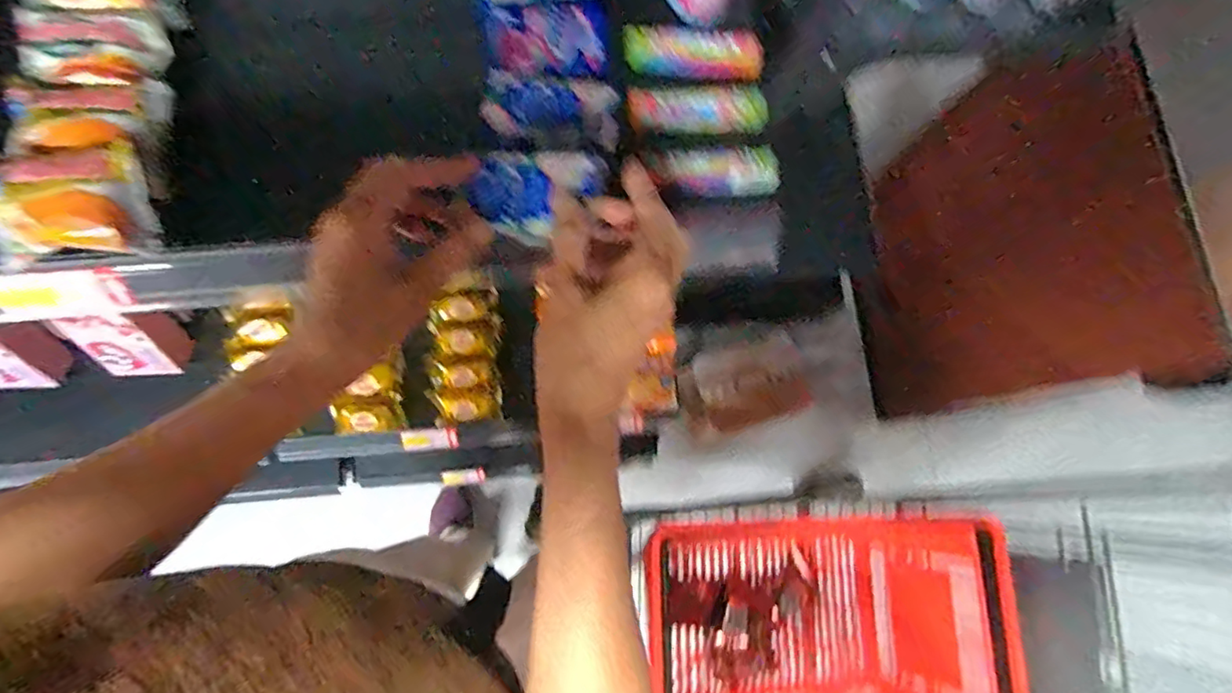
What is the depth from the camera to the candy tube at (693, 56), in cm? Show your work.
Edges: (623, 50), (764, 58)
True size parallel to the image plane: about 11.1 cm
Size in pixels = sqrt((764 - 623)^2 + (58 - 50)^2) = 141 px
Focal length: about 580 px
Distance from the camera = focal length * true size / size in pixels = 580 * 11.1 / 141 = 45.7 cm
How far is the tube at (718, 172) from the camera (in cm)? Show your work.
Edges: (646, 167), (778, 161)
True size parallel to the image plane: about 10.0 cm
Size in pixels = sqrt((778 - 646)^2 + (167 - 161)^2) = 132 px
Distance from the camera = focal length * true size / size in pixels = 580 * 10.0 / 132 = 43.9 cm
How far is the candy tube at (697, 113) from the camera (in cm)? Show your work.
Edges: (628, 109), (769, 110)
True size parallel to the image plane: about 10.8 cm
Size in pixels = sqrt((769 - 628)^2 + (110 - 109)^2) = 141 px
Distance from the camera = focal length * true size / size in pixels = 580 * 10.8 / 141 = 44.4 cm
